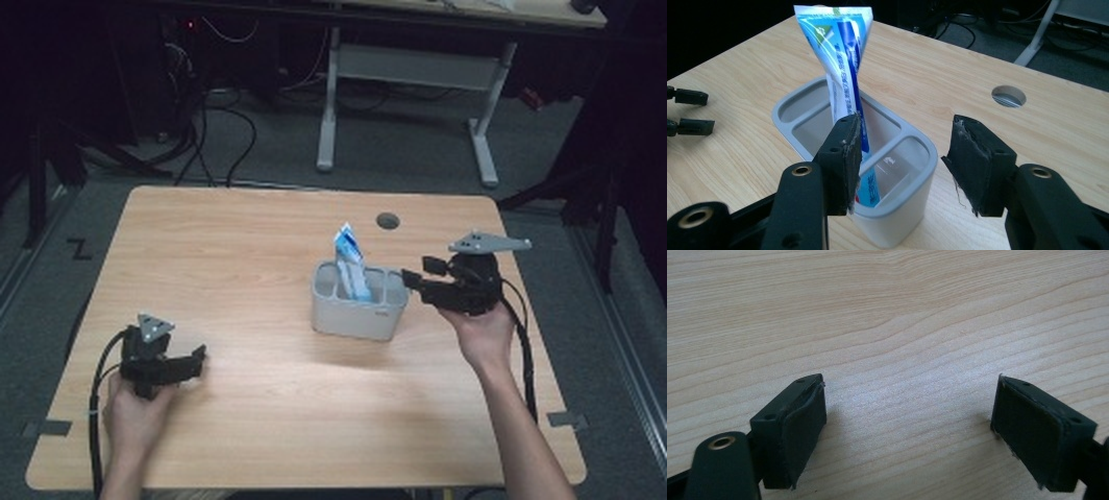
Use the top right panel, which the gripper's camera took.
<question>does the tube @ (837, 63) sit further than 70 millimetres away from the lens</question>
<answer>Yes</answer>
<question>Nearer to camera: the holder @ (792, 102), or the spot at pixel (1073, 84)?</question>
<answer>The holder @ (792, 102)</answer>
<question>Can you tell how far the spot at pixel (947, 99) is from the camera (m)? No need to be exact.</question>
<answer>0.35 metres</answer>
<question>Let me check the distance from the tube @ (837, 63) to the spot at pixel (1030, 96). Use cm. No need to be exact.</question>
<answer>31 centimetres</answer>
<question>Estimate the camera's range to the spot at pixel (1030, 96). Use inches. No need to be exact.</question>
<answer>14 inches</answer>
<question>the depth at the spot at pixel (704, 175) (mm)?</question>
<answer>298 millimetres</answer>
